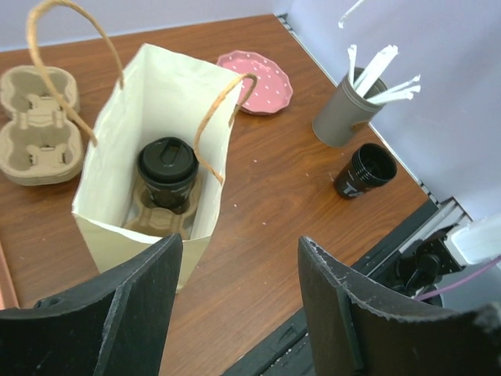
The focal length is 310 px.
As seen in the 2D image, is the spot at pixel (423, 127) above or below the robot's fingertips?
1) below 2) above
2
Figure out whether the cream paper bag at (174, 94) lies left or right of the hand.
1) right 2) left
2
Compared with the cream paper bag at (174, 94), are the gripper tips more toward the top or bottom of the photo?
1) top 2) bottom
2
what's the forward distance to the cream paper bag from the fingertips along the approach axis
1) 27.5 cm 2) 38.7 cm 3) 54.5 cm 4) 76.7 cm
1
